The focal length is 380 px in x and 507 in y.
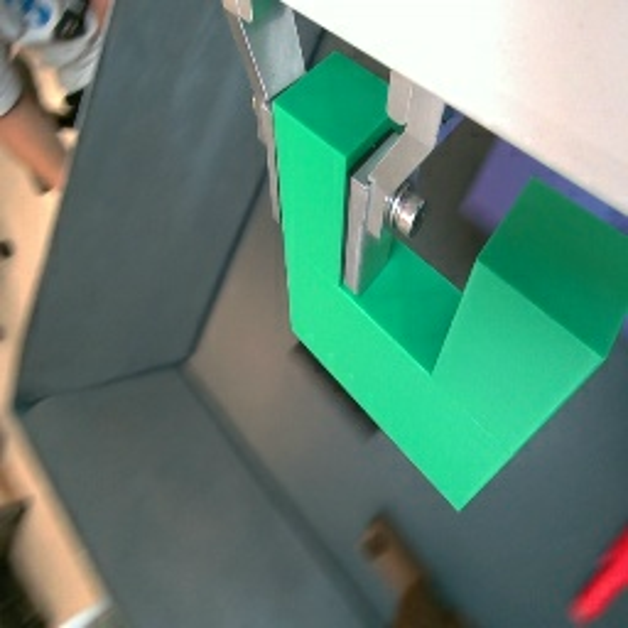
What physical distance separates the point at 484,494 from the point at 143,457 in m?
0.424

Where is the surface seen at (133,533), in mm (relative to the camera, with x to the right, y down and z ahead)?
(-217, 207, 475)

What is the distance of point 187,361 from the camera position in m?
0.577

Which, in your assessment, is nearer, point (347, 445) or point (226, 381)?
point (347, 445)

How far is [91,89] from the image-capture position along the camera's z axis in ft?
1.428

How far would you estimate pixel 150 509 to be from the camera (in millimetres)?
489

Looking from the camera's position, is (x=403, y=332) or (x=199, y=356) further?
(x=199, y=356)

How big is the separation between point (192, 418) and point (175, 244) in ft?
0.607

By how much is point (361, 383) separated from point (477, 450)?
52mm

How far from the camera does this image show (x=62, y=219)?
46.9cm

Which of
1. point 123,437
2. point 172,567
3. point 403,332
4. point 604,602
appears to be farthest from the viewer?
point 123,437

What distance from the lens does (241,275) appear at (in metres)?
0.527

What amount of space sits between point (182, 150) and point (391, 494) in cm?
40.0

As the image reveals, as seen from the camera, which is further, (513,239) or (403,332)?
(403,332)

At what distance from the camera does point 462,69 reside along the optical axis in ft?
0.223

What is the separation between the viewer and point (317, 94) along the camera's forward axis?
0.395ft

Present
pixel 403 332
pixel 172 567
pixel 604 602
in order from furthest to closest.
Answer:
pixel 172 567
pixel 604 602
pixel 403 332

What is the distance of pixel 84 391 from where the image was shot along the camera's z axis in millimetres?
552

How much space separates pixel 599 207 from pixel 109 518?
1.897 feet

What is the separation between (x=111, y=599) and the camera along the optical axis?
0.445 m

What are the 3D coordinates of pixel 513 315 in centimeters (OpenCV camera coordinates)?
(4.9, 0.0, 9.1)

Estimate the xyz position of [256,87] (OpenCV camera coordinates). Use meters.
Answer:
(-0.017, -0.056, 0.125)

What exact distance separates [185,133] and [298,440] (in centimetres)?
32.1
